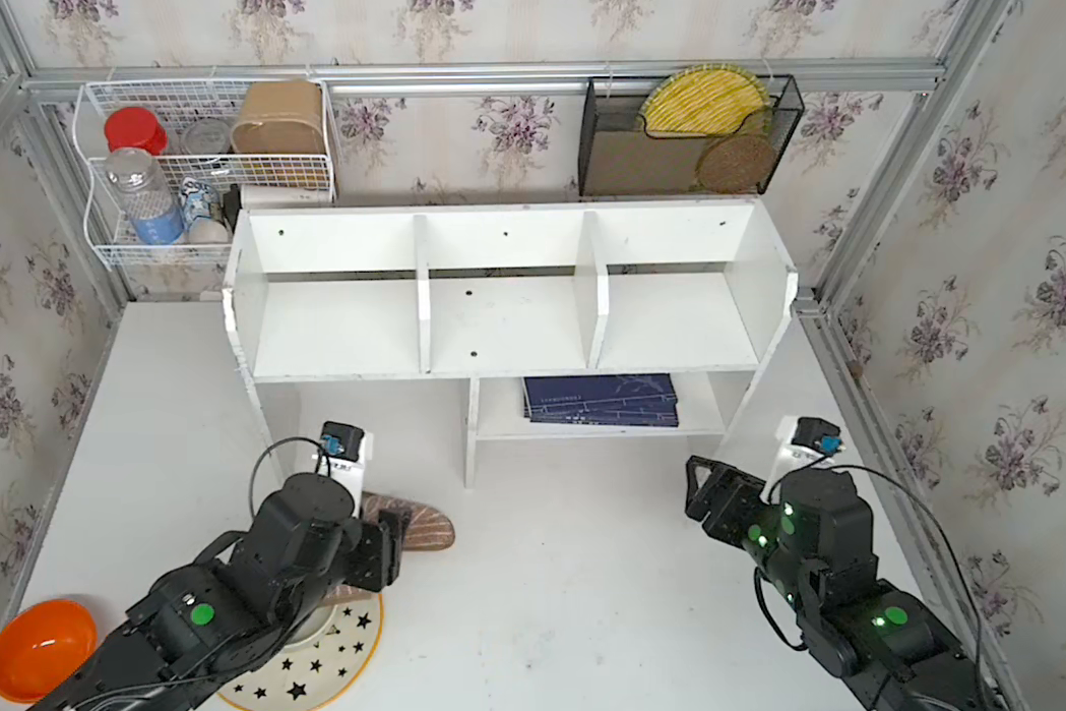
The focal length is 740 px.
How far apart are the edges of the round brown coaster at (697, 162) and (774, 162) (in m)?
0.10
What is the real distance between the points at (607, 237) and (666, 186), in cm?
24.7
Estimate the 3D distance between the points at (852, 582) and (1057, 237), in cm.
55.8
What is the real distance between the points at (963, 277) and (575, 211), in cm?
58.2
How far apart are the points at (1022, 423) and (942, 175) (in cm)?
35.2
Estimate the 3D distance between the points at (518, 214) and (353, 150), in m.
0.38
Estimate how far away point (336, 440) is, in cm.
64.0
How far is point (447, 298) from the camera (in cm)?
88.1
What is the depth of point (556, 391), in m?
0.92
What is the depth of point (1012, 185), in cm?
92.3
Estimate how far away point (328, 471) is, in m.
0.63
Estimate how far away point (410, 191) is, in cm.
113.6
